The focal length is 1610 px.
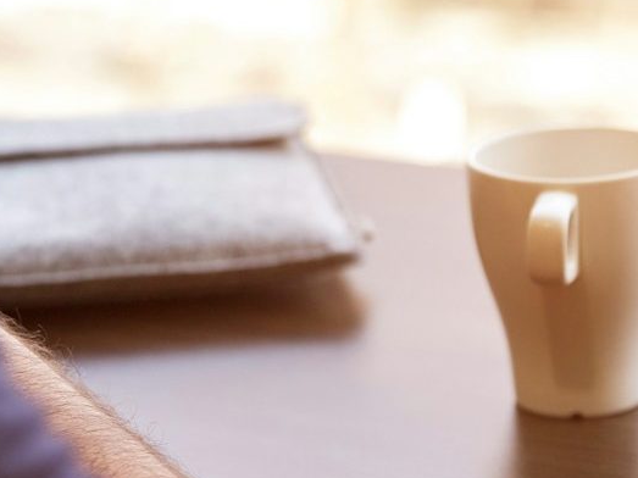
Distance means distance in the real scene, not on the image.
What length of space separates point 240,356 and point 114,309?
0.13 metres

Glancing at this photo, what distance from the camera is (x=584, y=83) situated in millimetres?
4424

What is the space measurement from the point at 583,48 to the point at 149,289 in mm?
3516

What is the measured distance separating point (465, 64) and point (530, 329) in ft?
12.2

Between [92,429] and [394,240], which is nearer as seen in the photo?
[92,429]

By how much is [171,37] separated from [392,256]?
3.74 m

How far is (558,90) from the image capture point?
443 cm

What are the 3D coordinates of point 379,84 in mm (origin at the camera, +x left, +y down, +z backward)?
(-176, -442, -4599)

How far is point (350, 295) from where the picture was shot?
1105 millimetres

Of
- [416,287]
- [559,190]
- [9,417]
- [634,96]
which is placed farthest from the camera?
[634,96]

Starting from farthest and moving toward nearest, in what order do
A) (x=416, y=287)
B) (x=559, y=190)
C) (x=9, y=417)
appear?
1. (x=416, y=287)
2. (x=559, y=190)
3. (x=9, y=417)

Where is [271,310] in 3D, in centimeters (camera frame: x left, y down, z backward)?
(3, 5, -109)

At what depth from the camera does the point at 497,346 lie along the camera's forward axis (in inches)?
39.7

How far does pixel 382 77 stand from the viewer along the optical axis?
460cm

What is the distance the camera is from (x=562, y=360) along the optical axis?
0.89 meters

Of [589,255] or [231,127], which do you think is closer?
[589,255]

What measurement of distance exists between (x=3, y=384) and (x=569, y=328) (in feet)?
1.48

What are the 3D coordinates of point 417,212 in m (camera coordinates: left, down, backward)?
(-0.08, -0.02, -1.25)

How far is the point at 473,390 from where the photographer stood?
954mm

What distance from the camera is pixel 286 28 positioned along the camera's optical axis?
186 inches

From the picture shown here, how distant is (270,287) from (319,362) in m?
0.13

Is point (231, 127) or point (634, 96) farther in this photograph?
point (634, 96)

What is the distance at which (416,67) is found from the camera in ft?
15.0
